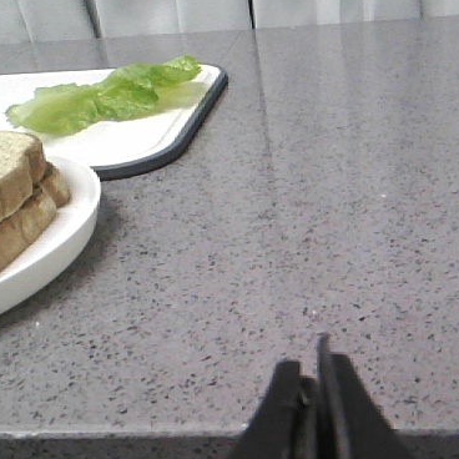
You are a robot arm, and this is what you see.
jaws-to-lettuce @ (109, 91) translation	left: 5.9 in, up: 0.4 in, forward: 14.6 in
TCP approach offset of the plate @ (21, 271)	5.3 in
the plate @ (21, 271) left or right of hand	left
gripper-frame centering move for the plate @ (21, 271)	left: 4.7 in, down: 1.3 in
